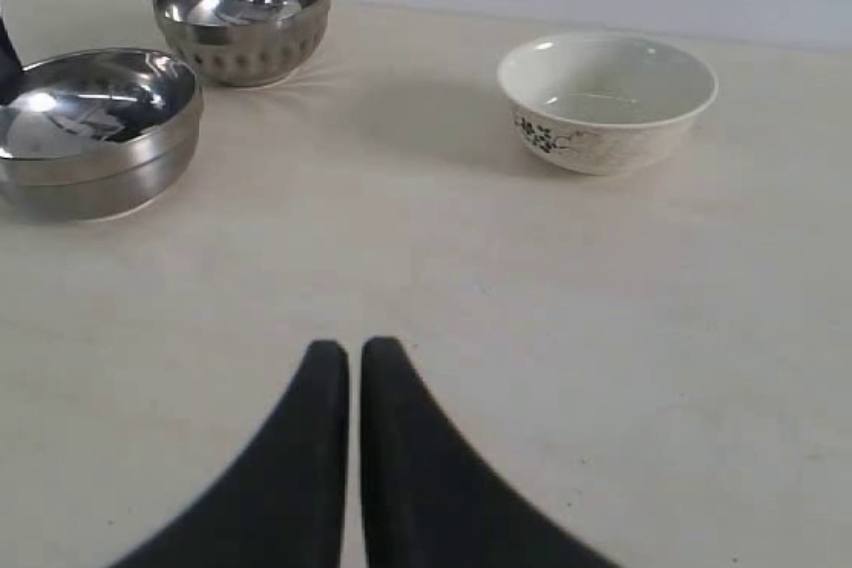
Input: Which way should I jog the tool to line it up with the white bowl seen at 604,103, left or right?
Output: Confirmed: right.
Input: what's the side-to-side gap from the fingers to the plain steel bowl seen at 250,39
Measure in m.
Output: 0.072 m left, approximately.
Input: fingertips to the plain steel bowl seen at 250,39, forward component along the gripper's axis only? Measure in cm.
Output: Something like 44.0 cm.
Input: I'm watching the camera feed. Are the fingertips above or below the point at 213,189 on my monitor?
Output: The fingertips appear below the point at 213,189 in the photo.
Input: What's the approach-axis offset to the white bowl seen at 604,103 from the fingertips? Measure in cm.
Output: 40.0 cm forward.
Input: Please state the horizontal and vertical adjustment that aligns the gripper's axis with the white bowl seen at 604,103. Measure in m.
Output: Shift 0.172 m right and 0.052 m down.
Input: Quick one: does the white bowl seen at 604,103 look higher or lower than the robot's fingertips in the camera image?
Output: In the camera image, the white bowl seen at 604,103 appears higher than the robot's fingertips.
